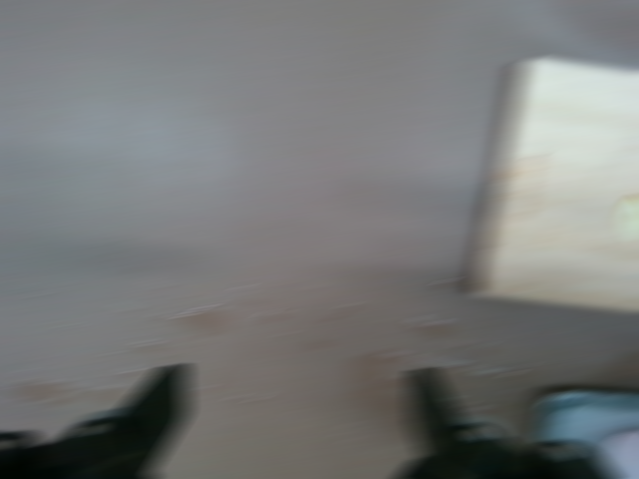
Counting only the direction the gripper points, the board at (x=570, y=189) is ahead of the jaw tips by 24 cm.
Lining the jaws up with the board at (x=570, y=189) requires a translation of 26 cm right and 10 cm up.
